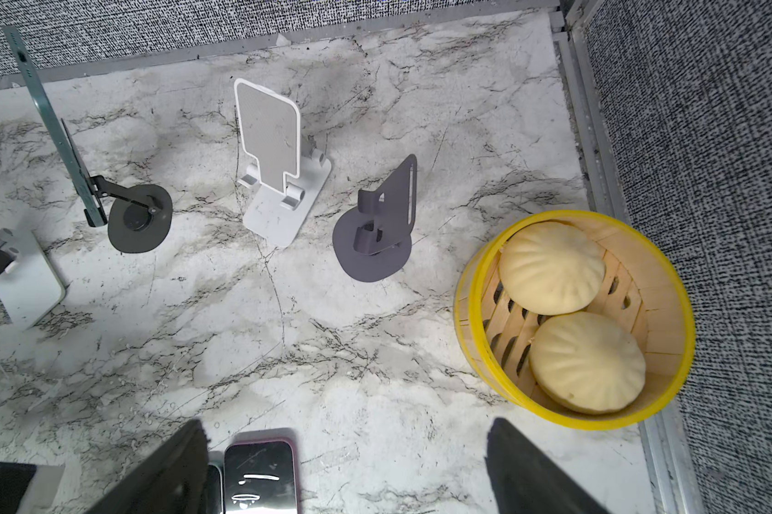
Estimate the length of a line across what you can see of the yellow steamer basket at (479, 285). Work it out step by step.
Actual span: about 16.0 cm
Edges: (529, 411), (628, 225)
Apparent span = sqrt((628 - 529)^2 + (411 - 225)^2) = 211 px
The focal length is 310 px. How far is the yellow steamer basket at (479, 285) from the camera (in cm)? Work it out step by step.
Distance = focal length * actual span / apparent span = 310 * 16.0 / 211 = 23.5 cm
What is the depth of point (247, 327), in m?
0.333
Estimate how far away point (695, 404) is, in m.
0.296
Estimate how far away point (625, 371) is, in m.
0.222
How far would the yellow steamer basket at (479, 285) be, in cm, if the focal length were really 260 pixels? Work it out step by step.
Distance = focal length * actual span / apparent span = 260 * 16.0 / 211 = 19.7 cm
